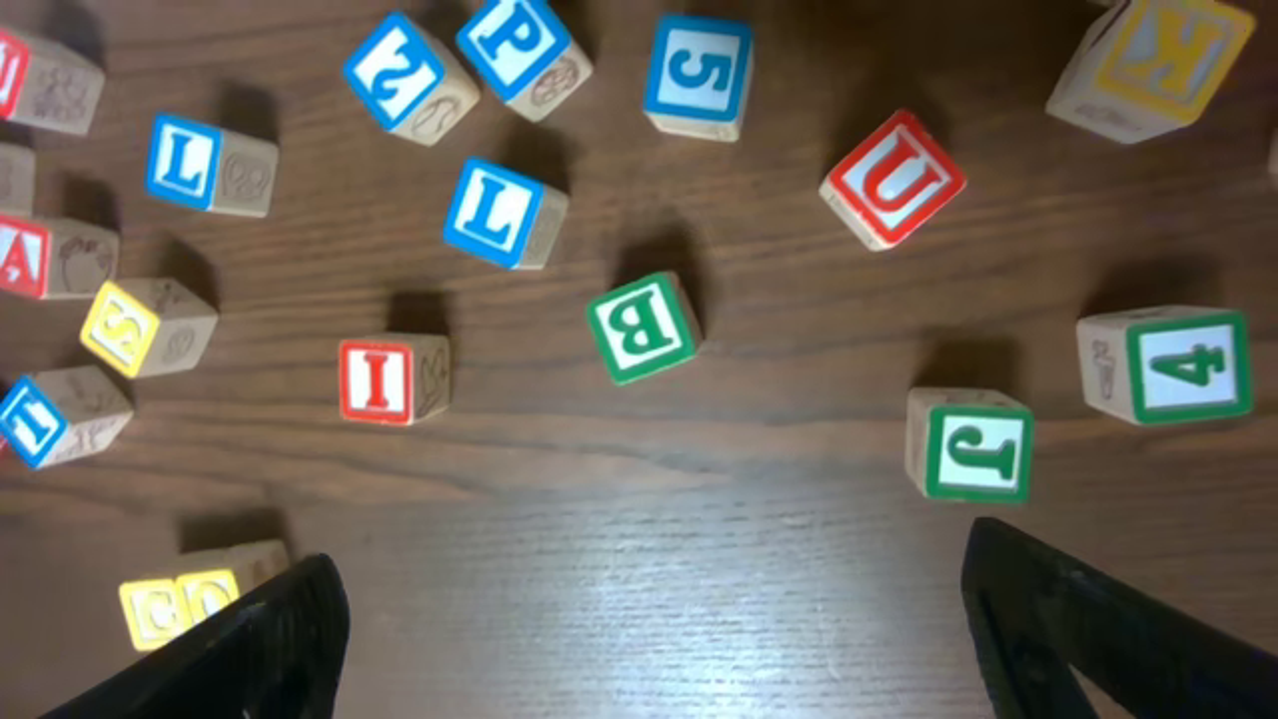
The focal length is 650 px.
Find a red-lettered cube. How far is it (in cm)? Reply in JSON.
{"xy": [899, 178], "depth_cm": 19.3}
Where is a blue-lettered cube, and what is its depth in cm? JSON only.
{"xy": [703, 50], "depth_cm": 20.0}
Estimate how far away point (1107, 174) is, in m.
0.209
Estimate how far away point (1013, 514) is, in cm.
22.7
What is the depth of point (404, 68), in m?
0.220
